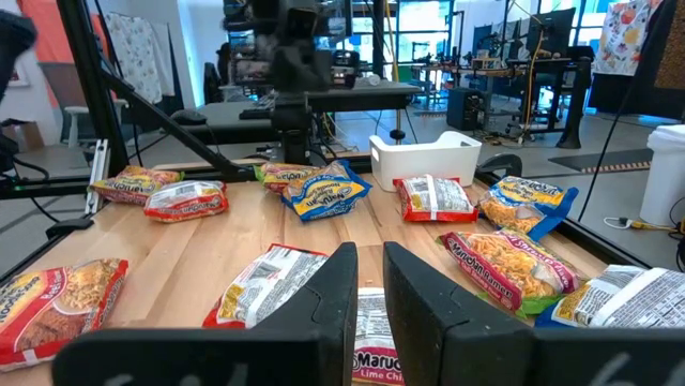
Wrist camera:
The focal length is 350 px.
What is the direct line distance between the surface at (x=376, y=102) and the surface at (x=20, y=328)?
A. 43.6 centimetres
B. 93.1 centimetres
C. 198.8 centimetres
B.
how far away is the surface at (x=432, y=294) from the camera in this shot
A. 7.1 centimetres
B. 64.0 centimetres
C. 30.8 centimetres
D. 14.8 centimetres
A.
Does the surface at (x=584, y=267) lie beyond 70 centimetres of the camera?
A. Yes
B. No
B.
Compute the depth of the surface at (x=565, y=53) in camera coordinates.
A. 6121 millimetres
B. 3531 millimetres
B.
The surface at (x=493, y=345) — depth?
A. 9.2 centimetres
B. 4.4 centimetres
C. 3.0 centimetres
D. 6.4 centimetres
B.
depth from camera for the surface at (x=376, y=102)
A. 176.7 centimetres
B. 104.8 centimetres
B.
